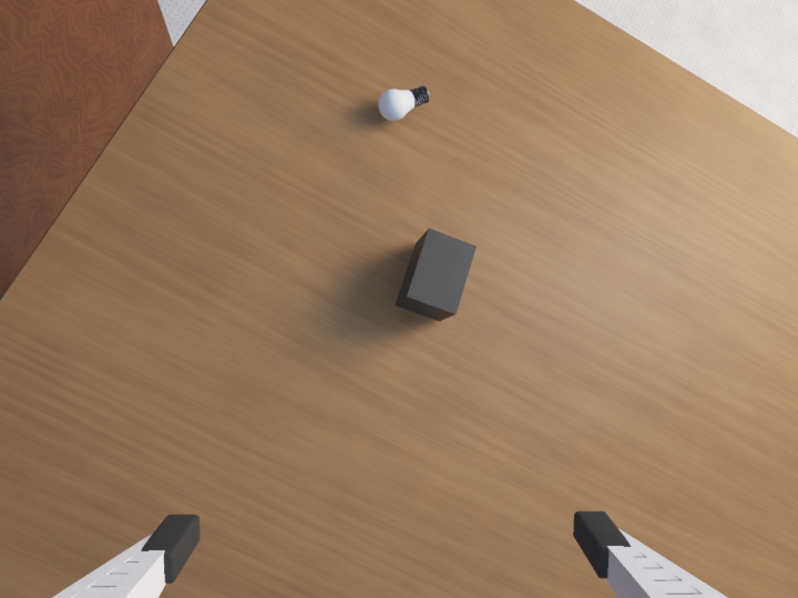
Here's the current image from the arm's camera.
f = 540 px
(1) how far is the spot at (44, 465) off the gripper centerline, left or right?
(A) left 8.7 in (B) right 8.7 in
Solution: (A) left 8.7 in
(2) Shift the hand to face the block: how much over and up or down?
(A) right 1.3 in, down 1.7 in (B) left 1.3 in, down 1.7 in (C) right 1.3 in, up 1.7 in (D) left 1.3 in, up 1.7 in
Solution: (C) right 1.3 in, up 1.7 in
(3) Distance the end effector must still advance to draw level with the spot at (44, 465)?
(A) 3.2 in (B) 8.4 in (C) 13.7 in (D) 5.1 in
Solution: (B) 8.4 in
